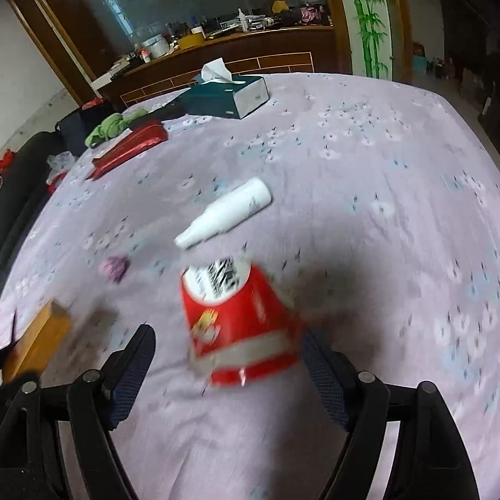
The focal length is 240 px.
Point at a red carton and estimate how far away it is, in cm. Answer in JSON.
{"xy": [236, 327], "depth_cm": 15.4}
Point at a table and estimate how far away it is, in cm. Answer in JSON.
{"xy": [405, 192], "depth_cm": 18.6}
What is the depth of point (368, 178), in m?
0.21
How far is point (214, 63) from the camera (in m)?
0.30
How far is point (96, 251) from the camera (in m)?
0.28
